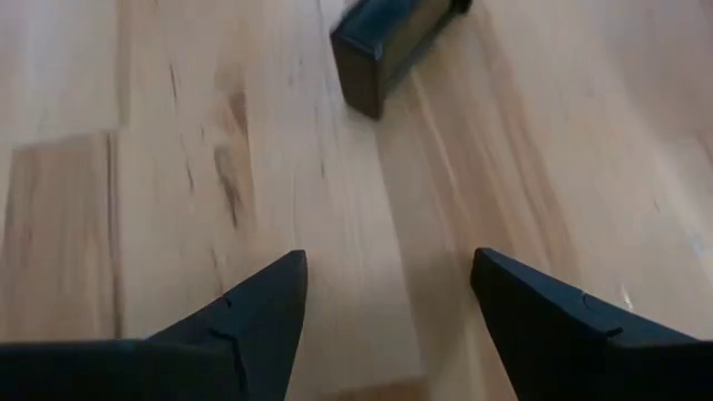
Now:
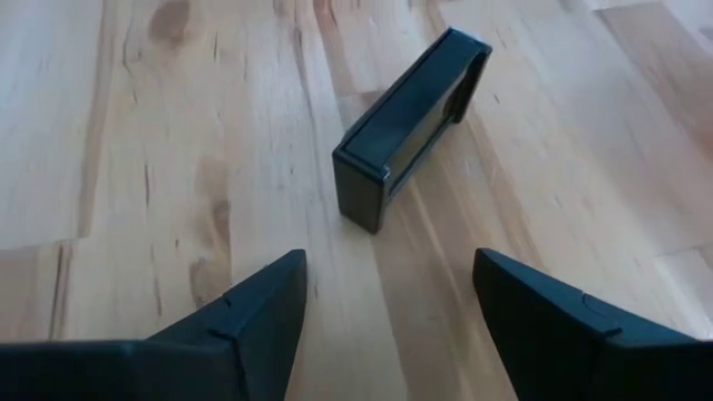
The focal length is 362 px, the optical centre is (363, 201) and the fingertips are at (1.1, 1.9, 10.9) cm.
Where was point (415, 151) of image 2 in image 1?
[417, 40]
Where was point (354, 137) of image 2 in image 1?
[350, 18]
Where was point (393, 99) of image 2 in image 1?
out of view
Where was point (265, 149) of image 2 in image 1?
[276, 43]
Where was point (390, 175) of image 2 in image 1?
[384, 55]
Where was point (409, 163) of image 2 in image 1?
[410, 51]
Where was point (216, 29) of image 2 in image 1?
out of view
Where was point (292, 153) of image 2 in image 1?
[301, 45]
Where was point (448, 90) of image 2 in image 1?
out of view
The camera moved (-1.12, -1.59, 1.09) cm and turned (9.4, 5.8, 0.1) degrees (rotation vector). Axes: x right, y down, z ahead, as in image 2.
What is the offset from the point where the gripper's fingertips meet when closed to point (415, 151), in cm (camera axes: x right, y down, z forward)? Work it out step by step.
Same point in image 1: (417, 40)
Lens distortion: small
Without the rotation = (417, 40) rotated by (-9.4, -5.8, -0.1) degrees = (378, 108)
Parallax in y = 108 - 151 = -43 px
Pixels from centre = 108 - 201 = -93 px
Depth = (focal length · move down - pixels from centre · move ahead) / parallax = (362 · (-1.59) - (-93) · 1.09) / (-43) = (-575.58 - (-101.37)) / (-43) = -474.21 / (-43) = 11.0 cm
Right of the camera = (x - centre x) · depth / focal length = (415 - 363) · 11.0 / 362 = 1.6 cm
Down from the camera = (y - centre y) · depth / focal length = (151 - 201) · 11.0 / 362 = -1.5 cm
From the fingertips = (right, down, depth) - fingertips = (1.6, -1.5, 11.0) - (1.1, 1.9, 10.9) = (0.5, -3.4, 0.1) cm
Would the fingertips close on that exact spot? no
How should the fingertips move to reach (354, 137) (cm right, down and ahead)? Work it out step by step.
Same point in image 1: (350, 18)
Lens distortion: small
Without the rotation = (350, 18) rotated by (-9.4, -5.8, -0.1) degrees = (315, 86)
Parallax in y = 86 - 137 = -51 px
Pixels from centre = 86 - 201 = -115 px
Depth = (focal length · move down - pixels from centre · move ahead) / parallax = (362 · (-1.59) - (-115) · 1.09) / (-51) = (-575.58 - (-125.35)) / (-51) = -450.23 / (-51) = 8.8 cm
Right of the camera = (x - centre x) · depth / focal length = (354 - 363) · 8.8 / 362 = -0.2 cm
Down from the camera = (y - centre y) · depth / focal length = (137 - 201) · 8.8 / 362 = -1.6 cm
From the fingertips = (right, down, depth) - fingertips = (-0.2, -1.6, 8.8) - (1.1, 1.9, 10.9) = (-1.3, -3.5, -2.1) cm
Would the fingertips close on that exact spot? no
